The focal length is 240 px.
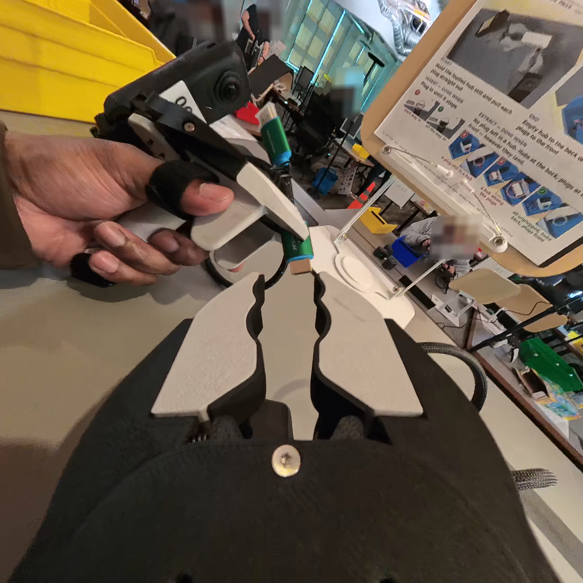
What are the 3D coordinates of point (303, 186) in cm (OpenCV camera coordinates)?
(19.0, -166.2, 387.4)

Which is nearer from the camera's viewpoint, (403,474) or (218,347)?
(403,474)

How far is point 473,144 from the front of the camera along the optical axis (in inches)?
12.32

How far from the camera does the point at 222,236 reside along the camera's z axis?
14.9cm

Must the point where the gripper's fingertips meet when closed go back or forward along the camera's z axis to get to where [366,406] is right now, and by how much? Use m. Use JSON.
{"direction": "back", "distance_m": 0.081}

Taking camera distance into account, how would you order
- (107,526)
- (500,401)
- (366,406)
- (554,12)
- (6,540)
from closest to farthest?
(107,526) < (366,406) < (6,540) < (554,12) < (500,401)

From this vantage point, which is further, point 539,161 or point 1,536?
point 539,161

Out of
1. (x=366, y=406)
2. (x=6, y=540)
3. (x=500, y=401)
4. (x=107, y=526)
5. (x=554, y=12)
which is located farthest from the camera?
(x=500, y=401)

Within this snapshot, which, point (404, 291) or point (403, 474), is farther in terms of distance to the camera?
point (404, 291)

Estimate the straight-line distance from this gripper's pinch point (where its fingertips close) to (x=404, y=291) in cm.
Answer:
30.7

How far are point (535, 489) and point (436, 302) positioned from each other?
4.895ft

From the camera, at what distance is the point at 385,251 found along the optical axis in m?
1.610

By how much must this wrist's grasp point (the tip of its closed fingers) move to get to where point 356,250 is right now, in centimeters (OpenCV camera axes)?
(12.6, -7.0, 32.5)

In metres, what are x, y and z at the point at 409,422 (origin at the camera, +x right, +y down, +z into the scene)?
(0.029, 0.032, 0.060)

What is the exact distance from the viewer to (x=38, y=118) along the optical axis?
0.902 feet

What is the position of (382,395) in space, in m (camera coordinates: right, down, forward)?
(0.025, 0.028, 0.067)

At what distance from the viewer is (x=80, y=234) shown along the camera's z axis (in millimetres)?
160

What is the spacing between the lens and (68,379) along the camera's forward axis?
148 mm

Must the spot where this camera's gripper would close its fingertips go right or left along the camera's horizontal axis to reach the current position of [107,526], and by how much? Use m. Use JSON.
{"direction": "left", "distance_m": 0.030}

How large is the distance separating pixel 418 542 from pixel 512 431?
1.498 ft

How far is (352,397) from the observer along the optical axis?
0.217 feet

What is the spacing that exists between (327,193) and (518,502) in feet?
15.172

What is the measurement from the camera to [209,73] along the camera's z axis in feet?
0.599

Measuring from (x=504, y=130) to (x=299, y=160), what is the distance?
4.368 meters

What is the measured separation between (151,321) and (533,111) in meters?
0.461

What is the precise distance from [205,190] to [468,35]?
405mm

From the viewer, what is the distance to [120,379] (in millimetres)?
161
